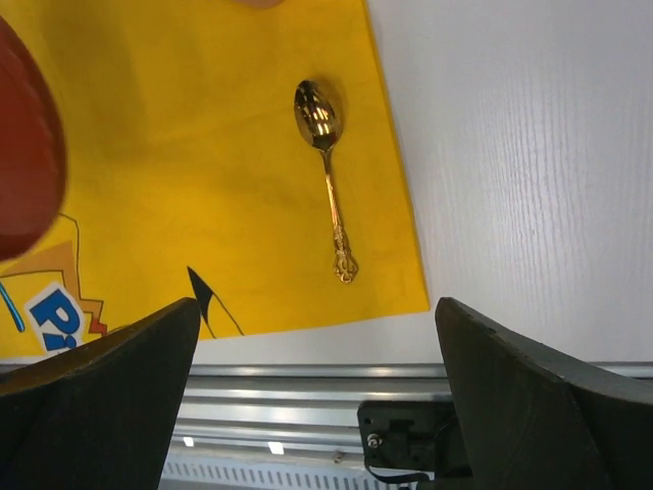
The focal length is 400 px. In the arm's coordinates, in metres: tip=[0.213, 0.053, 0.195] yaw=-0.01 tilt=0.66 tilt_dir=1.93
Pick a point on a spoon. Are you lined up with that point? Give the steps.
Spoon: at (327, 174)
Going straight down, the gripper lands at: (381, 215)
Gap right in the picture ~ -0.044 m
Gap up in the picture ~ 0.032 m
Picture right, in the arm's axes = (cos(yaw), sin(yaw)) = (cos(-0.01), sin(-0.01)) = (1.000, -0.010)
Picture up, in the arm's axes = (-sin(yaw), cos(yaw)) = (0.010, 1.000)
Move = gap right * picture right + gap up * picture up = -0.044 * (1.000, -0.010) + 0.032 * (0.010, 1.000) = (-0.044, 0.032) m
Goal = tip + move = (0.213, 0.053) + (-0.044, 0.032) = (0.169, 0.085) m
Distance to move = sqrt((-0.044)**2 + 0.032**2) = 0.054 m
Lined up (within 0.02 m)? 0.054 >= 0.02, so no
